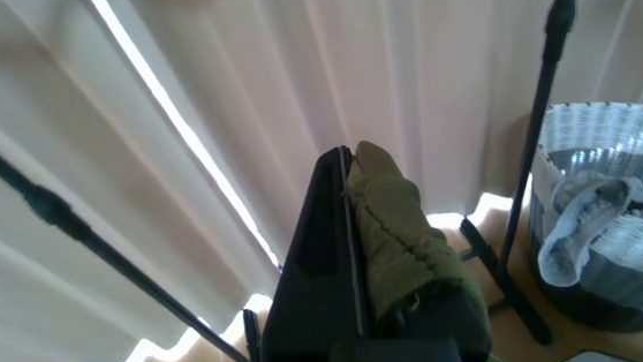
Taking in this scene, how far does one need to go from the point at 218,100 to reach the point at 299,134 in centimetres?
16.9

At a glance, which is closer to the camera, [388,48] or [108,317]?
[388,48]

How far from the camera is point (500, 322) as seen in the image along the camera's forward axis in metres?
0.994

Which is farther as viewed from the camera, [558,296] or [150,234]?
[558,296]

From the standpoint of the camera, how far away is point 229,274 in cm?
106.1

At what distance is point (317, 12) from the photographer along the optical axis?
603 millimetres

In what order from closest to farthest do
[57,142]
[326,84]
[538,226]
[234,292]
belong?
[57,142], [326,84], [538,226], [234,292]

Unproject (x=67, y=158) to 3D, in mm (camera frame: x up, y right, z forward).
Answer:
(37, -414, 607)

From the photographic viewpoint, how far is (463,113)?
0.878 meters

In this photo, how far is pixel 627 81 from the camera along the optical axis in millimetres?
973

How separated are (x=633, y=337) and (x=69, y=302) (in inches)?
54.83

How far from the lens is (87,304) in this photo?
94.4 cm

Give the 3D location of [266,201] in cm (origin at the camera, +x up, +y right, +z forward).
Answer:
(-4.4, -12.4, 83.6)

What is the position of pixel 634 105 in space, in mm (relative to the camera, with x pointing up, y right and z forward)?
(163, 676, 801)

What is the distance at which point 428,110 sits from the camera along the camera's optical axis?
0.847 metres

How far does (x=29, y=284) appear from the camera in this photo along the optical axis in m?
0.845

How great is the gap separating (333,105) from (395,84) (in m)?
0.129

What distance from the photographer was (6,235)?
2.172ft

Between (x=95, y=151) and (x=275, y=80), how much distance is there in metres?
0.334

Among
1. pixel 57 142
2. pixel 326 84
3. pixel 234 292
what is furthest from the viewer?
pixel 234 292

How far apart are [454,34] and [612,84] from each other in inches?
22.35

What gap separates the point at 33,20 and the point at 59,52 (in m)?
0.051

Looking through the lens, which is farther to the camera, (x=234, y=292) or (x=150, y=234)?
(x=234, y=292)
